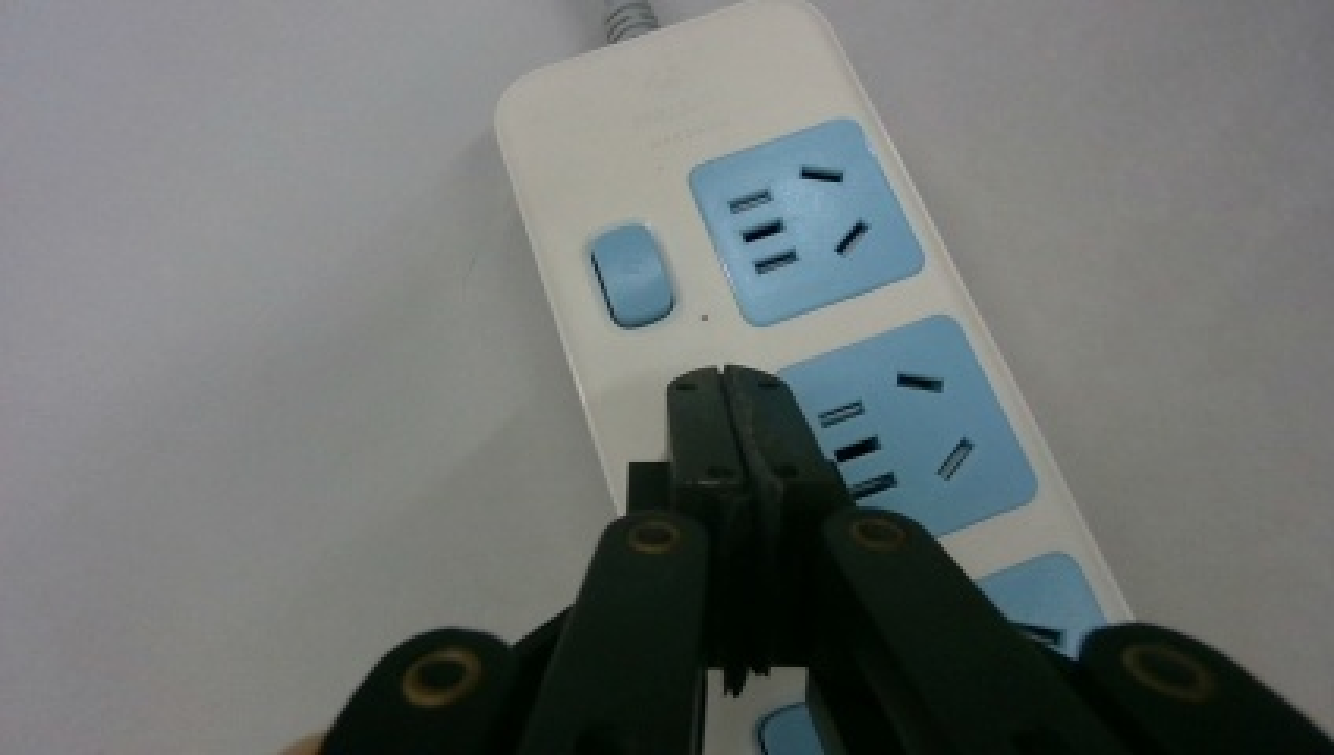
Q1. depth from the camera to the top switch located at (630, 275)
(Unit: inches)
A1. Close to 4.8 in.

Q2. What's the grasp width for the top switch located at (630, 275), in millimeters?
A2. I'd put it at 12 mm.

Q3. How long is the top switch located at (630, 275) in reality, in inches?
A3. Roughly 0.7 in.

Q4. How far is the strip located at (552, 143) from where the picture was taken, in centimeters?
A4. Maybe 13.4 cm.

